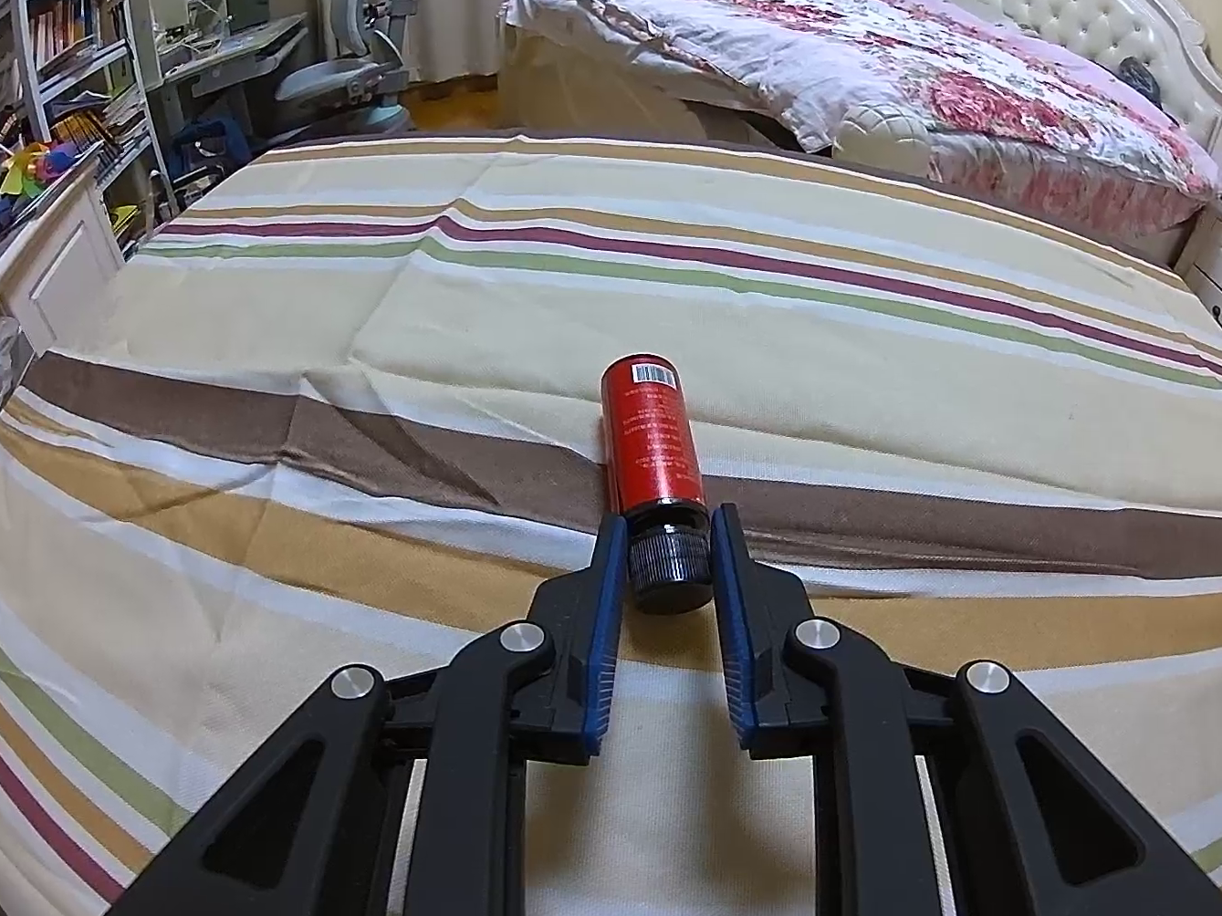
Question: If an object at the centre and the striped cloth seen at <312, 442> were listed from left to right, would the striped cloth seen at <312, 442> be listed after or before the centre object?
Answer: Before

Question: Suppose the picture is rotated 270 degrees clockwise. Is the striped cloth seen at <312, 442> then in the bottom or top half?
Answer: Bottom

